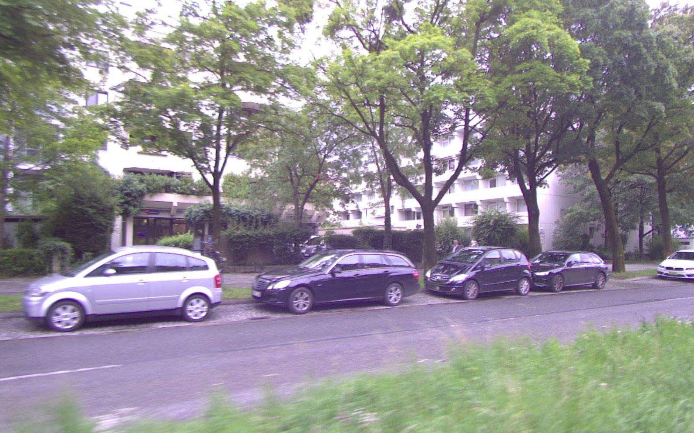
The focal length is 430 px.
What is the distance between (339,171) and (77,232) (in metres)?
12.7

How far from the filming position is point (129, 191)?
24312mm

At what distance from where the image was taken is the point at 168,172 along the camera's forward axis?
30.7 metres

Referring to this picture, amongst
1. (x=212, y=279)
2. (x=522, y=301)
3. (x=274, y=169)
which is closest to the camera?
(x=212, y=279)

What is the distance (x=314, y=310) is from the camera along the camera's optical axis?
10.4 m

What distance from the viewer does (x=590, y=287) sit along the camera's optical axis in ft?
52.7

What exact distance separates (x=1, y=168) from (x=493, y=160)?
23648mm

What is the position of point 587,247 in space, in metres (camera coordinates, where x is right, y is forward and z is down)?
(23.01, 42.22, 2.87)

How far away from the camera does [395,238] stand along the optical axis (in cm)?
2585

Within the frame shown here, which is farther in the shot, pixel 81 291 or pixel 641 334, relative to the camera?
pixel 81 291

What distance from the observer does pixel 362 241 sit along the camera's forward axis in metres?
26.5

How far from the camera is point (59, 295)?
7588 millimetres

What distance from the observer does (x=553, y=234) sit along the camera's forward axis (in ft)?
131

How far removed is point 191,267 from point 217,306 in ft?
5.74

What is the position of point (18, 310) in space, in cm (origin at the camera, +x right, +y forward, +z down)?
(-696, 864, 191)

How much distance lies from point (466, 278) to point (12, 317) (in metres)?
11.6

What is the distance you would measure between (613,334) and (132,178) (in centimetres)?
2559

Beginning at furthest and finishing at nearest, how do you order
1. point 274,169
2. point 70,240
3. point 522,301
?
point 274,169
point 70,240
point 522,301

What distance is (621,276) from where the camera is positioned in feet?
74.3

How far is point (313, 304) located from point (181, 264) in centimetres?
349

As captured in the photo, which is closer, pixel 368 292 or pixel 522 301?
pixel 368 292

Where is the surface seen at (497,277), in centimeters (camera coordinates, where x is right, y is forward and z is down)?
(486, 1412, 192)

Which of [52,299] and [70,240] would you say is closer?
[52,299]
